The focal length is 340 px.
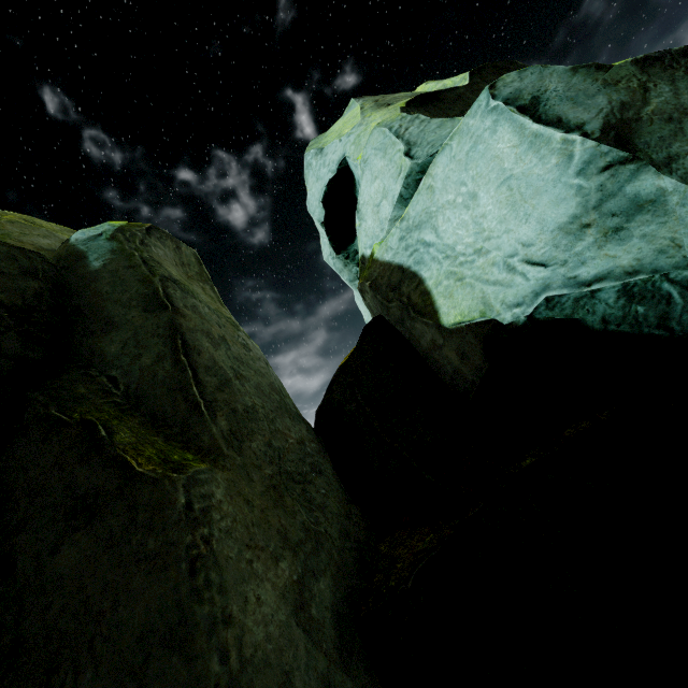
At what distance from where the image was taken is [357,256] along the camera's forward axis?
15.9 ft

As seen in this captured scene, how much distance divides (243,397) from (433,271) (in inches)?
65.4

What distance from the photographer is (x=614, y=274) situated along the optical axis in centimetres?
171

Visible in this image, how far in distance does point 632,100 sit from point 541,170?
20.3 inches

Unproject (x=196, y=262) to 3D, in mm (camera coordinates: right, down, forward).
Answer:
(-1615, -887, 3758)

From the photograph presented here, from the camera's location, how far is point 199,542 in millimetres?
1347

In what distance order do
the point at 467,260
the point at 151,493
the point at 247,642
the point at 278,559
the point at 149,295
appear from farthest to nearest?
the point at 149,295
the point at 467,260
the point at 278,559
the point at 151,493
the point at 247,642

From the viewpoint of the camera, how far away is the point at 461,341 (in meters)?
2.22

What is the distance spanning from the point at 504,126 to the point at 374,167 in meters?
1.37

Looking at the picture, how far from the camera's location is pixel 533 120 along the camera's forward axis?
5.95 ft

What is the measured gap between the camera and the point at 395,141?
2.90m

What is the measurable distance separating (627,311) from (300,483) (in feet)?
6.95

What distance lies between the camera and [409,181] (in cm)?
274

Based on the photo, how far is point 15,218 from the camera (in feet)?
12.2

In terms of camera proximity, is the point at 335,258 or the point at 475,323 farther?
the point at 335,258

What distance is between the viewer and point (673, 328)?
5.67 feet

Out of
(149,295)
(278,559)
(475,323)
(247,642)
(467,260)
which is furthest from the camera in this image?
(149,295)

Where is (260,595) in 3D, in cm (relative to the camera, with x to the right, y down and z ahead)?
(-34, 102, 139)

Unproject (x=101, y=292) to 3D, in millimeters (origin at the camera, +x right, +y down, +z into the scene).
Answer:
(-1731, -365, 2457)

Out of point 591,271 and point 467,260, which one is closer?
point 591,271

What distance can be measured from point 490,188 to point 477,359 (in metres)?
1.04

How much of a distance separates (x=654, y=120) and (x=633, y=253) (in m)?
0.65

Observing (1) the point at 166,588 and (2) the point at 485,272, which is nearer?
(1) the point at 166,588
